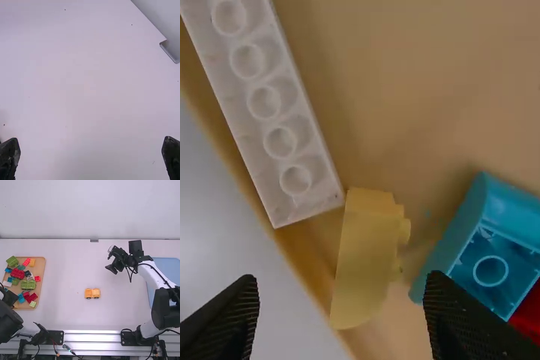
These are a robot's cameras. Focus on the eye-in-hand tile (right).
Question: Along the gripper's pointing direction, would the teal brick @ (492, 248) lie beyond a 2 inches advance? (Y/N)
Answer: N

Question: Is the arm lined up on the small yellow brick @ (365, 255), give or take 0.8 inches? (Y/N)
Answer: Y

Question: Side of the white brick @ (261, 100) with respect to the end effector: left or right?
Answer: Left

